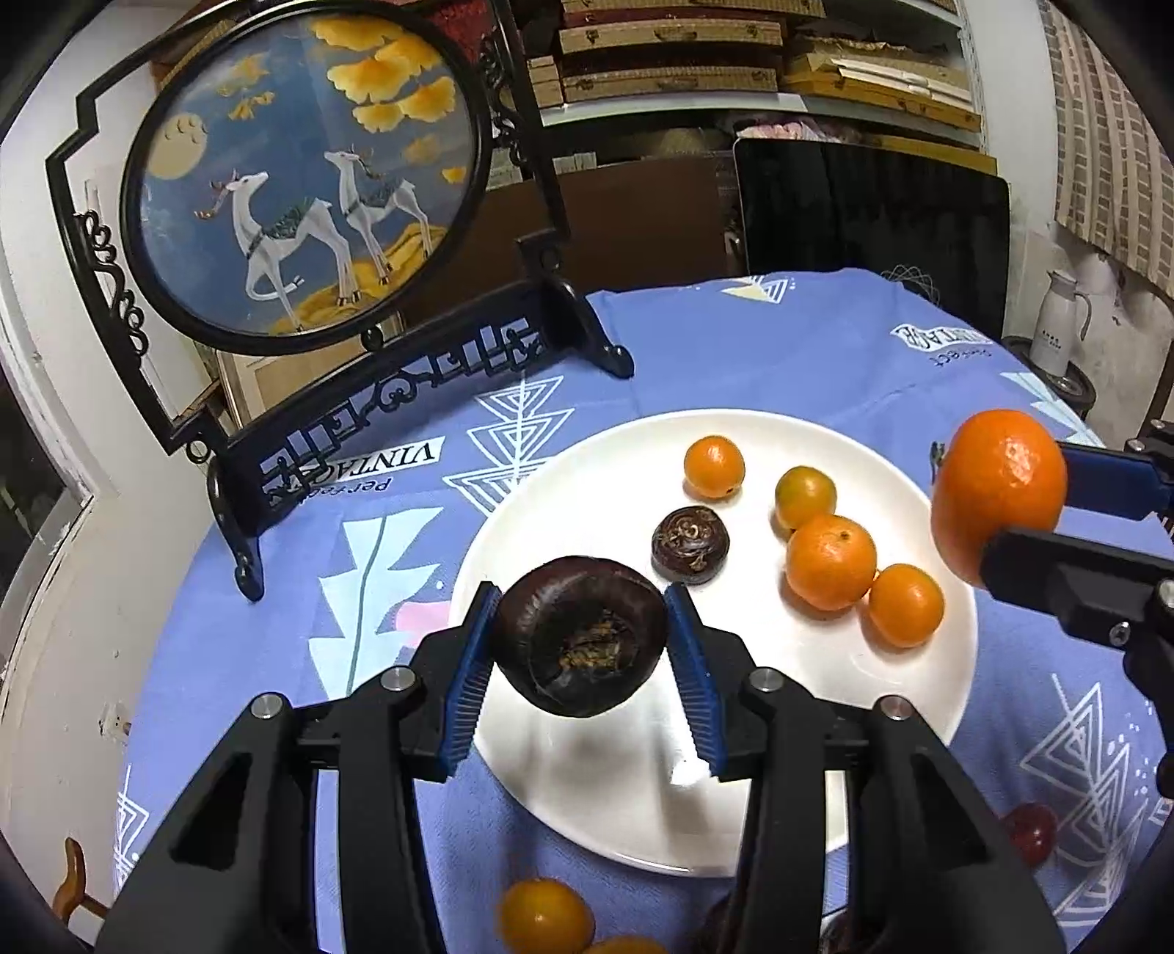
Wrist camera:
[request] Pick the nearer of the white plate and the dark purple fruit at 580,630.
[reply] The dark purple fruit
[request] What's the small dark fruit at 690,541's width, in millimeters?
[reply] 40 millimetres
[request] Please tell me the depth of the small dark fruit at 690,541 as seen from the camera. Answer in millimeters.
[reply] 218 millimetres
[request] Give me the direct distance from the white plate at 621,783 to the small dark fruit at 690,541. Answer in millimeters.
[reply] 119 millimetres
